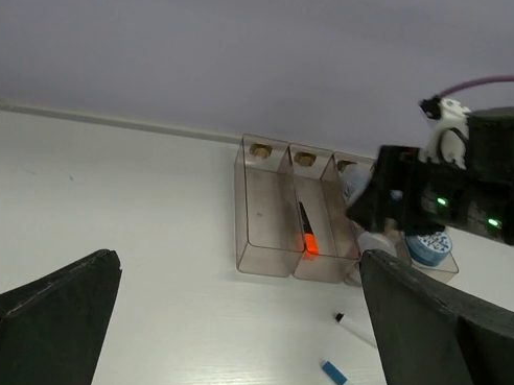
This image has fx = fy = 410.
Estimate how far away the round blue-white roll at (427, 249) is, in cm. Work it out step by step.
Actual size ~ 5.9 cm
Edges: (410, 252), (451, 247)
Size in pixels = sqrt((451 - 410)**2 + (252 - 247)**2) = 41 px
Distance from the camera = focal length * actual size / size in pixels = 410 * 5.9 / 41 = 59.0 cm
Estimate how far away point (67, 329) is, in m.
0.111
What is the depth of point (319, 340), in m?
0.512
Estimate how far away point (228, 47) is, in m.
0.656
